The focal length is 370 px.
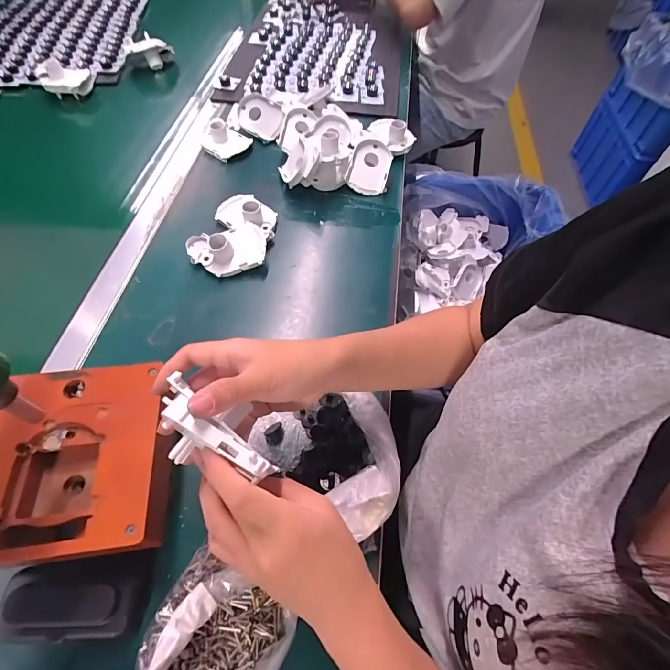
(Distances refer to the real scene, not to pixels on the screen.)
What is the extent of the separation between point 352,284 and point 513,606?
362mm

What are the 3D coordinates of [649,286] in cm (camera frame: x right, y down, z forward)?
(16.9, -2.6, 20.0)

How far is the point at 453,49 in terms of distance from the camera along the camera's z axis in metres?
0.877

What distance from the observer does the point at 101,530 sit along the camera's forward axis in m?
0.274

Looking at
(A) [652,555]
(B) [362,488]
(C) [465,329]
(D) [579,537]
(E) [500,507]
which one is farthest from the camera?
(C) [465,329]

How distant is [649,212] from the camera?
0.198 m

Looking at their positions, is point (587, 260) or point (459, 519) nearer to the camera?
point (587, 260)

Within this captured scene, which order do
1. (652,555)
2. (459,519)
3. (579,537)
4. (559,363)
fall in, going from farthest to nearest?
(459,519) > (559,363) > (579,537) > (652,555)

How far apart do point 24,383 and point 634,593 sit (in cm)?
44.4

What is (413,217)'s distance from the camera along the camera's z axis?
865mm

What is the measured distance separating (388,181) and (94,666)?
640 millimetres

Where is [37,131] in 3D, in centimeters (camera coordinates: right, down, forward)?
(-58.5, -39.9, 73.1)

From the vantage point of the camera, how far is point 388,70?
29.70 inches

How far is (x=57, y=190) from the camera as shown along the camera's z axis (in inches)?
32.06

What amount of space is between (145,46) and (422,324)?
782 millimetres

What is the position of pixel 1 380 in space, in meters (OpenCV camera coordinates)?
(-0.206, 0.028, 0.230)

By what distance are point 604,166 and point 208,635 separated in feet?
5.820

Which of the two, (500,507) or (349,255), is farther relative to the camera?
(349,255)

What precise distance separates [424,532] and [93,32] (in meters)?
1.103

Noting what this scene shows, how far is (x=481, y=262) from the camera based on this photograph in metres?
0.840

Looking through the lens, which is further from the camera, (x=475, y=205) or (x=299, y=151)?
(x=475, y=205)

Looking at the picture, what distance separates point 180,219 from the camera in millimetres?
538

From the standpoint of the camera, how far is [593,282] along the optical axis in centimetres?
22.4
